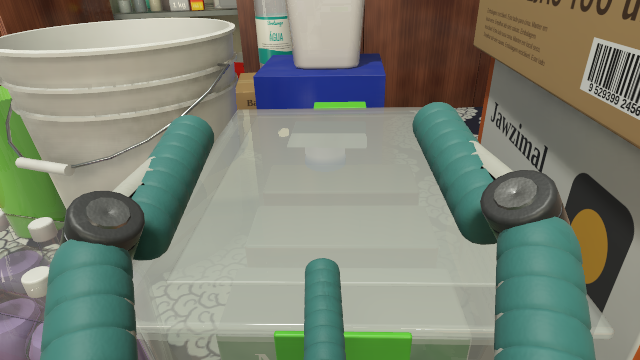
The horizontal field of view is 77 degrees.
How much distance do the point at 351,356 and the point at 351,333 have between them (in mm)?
15

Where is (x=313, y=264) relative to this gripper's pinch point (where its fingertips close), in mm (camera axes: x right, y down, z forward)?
(-1, 27, 26)

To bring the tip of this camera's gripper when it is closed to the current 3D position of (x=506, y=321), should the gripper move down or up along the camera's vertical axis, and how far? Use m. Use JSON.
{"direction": "down", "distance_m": 0.017}

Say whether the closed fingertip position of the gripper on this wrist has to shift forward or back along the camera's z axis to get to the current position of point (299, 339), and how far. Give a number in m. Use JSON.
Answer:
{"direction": "forward", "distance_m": 0.073}

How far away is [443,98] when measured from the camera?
1.983 metres

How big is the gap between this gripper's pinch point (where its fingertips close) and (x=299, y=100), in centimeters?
63.4

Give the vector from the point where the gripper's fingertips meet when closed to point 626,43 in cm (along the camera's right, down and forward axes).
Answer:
(17.3, -8.2, 9.4)

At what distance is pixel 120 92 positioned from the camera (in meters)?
0.463

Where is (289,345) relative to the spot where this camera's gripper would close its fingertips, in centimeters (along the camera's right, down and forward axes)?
(-1.5, 7.9, 7.5)

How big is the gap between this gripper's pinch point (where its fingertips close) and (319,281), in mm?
37

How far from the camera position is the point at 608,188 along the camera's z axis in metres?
0.264

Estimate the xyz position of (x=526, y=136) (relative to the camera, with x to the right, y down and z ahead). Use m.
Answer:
(0.198, -0.042, 0.384)

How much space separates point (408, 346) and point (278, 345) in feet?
0.217

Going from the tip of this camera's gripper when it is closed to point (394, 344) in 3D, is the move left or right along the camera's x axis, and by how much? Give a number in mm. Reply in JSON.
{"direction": "right", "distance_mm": 39}

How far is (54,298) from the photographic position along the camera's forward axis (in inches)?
2.60

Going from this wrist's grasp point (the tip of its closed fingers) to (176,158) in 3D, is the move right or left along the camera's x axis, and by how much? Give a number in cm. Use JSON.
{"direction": "left", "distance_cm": 3.5}

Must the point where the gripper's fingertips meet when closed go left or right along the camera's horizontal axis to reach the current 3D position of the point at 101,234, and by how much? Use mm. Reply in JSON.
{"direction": "left", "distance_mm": 39}

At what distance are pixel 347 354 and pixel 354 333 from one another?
0.014m

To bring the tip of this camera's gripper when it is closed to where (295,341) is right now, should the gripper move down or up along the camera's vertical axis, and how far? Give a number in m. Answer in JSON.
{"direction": "down", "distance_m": 0.076}

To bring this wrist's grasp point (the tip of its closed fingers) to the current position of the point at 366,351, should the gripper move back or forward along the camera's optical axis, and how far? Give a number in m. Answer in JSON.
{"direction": "forward", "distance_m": 0.075}
